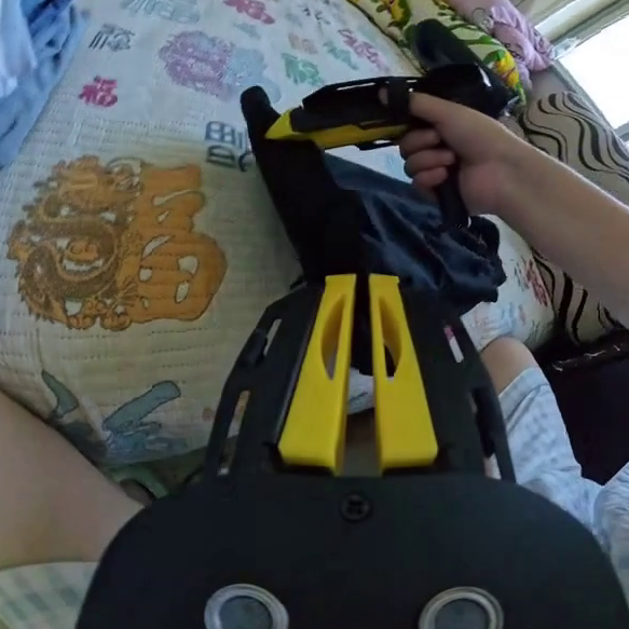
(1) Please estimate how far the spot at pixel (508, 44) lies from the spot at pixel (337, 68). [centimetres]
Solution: 107.1 cm
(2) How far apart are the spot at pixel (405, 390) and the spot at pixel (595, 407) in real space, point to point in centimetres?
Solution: 79.4 cm
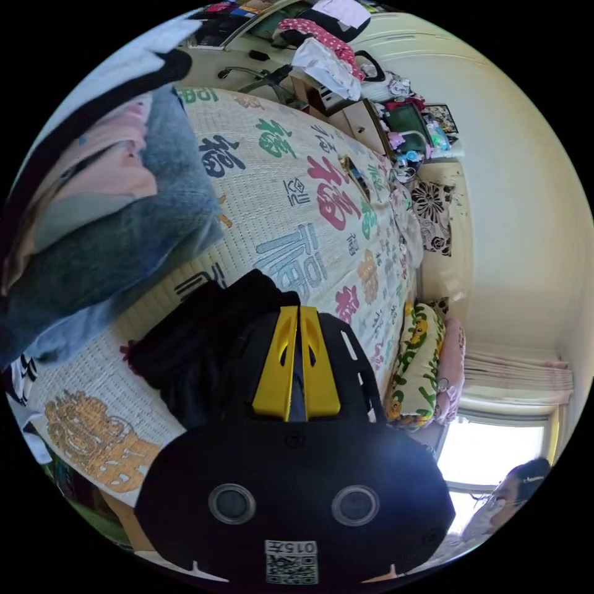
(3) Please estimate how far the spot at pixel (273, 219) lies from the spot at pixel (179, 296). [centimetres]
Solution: 19.9 cm
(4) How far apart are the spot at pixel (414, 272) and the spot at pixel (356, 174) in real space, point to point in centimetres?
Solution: 122.1 cm
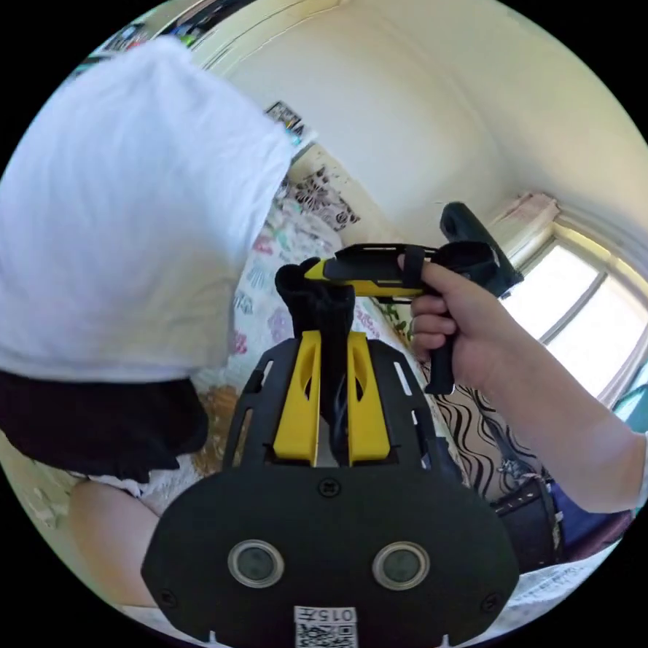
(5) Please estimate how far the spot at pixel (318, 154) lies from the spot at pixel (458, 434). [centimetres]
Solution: 270.5 cm
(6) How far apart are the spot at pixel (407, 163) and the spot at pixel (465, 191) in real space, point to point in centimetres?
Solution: 87.9 cm
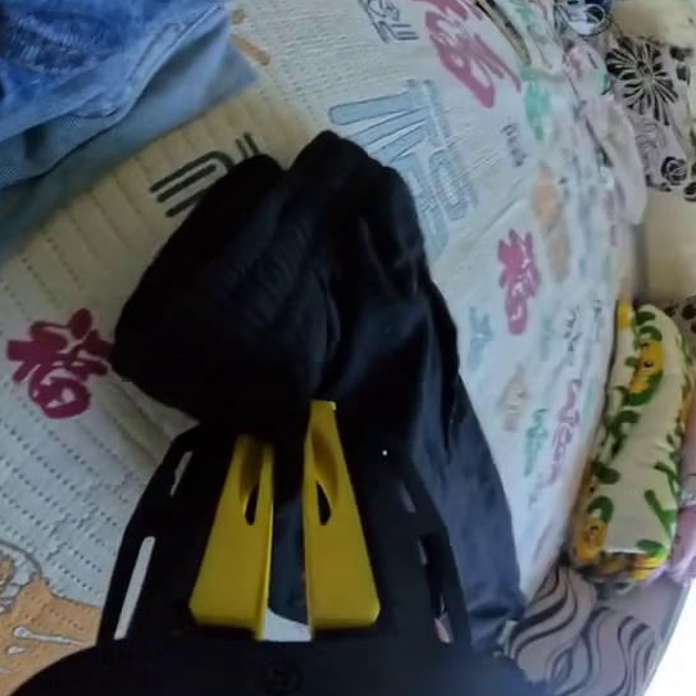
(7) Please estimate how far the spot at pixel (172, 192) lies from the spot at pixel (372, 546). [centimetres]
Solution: 18.1 cm
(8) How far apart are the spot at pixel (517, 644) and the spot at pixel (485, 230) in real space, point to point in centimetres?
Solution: 122.5 cm
